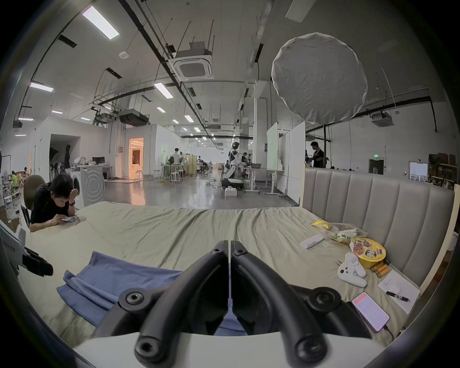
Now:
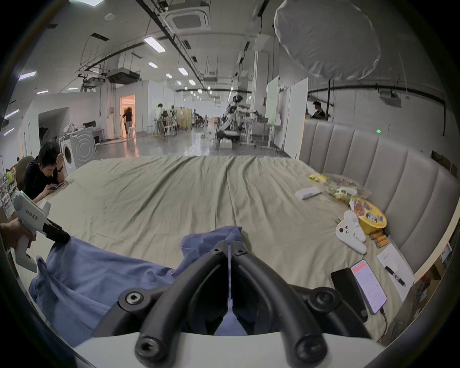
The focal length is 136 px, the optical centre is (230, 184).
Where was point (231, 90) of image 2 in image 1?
[233, 136]
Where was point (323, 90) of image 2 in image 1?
[319, 127]
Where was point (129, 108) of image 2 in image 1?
[138, 151]
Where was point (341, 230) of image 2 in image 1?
[341, 271]
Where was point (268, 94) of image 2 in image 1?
[269, 140]
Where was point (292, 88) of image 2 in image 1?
[291, 133]
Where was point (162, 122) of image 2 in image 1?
[169, 168]
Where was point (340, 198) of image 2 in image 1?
[341, 242]
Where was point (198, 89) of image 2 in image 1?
[203, 136]
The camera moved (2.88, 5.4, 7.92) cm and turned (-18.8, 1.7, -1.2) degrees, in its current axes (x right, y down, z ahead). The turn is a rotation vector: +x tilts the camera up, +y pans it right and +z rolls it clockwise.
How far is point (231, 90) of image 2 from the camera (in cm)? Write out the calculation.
In image 1: (233, 136)
Lens distortion: too large to triangulate
Depth by eye ≈ 583.5 cm
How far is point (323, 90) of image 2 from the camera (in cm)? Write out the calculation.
In image 1: (319, 127)
Lens distortion: too large to triangulate
Depth by eye ≈ 541.4 cm
